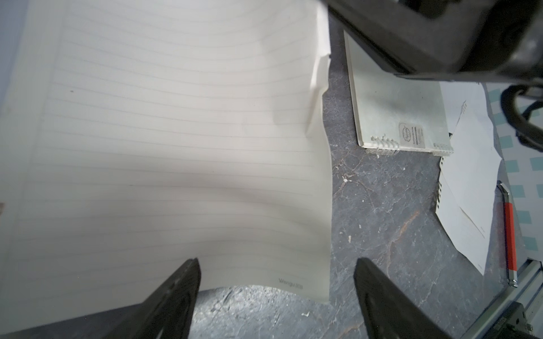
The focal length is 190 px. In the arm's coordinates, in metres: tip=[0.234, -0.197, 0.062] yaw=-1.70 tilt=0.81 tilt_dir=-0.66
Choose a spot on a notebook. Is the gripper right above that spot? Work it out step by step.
Notebook: pixel (400, 121)
Going straight down, the gripper lands at: (242, 251)
Offset right in the image ≈ 0.207 m
Offset up in the image ≈ 0.131 m
Image right, in the arm's axes = (cos(yaw), sin(yaw)) = (cos(-1.70), sin(-1.70)) = (-0.129, -0.992)
Image up, in the arm's axes = (-sin(yaw), cos(yaw)) = (0.992, -0.129)
Move = offset right · image right + offset up · image up = 0.207 · (-0.129, -0.992) + 0.131 · (0.992, -0.129) = (0.103, -0.222) m
Goal = tip + move = (0.234, -0.197) + (0.103, -0.222) = (0.337, -0.419) m
Distance to move = √(0.103² + (-0.222)²) = 0.245 m
Lined up (within 0.02 m)? 0.245 ≥ 0.02, so no
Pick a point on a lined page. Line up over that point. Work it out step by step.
Lined page: pixel (165, 152)
Going straight down, the gripper lands at: (242, 251)
Offset right in the image ≈ -0.055 m
Offset up in the image ≈ 0.062 m
Image right, in the arm's axes = (cos(yaw), sin(yaw)) = (cos(-1.70), sin(-1.70)) = (-0.129, -0.992)
Image up, in the arm's axes = (-sin(yaw), cos(yaw)) = (0.992, -0.129)
Move = offset right · image right + offset up · image up = -0.055 · (-0.129, -0.992) + 0.062 · (0.992, -0.129) = (0.069, 0.047) m
Goal = tip + move = (0.234, -0.197) + (0.069, 0.047) = (0.303, -0.150) m
Distance to move = √(0.069² + 0.047²) = 0.083 m
Lined up before moving (within 0.02 m)? 0.083 ≥ 0.02, so no
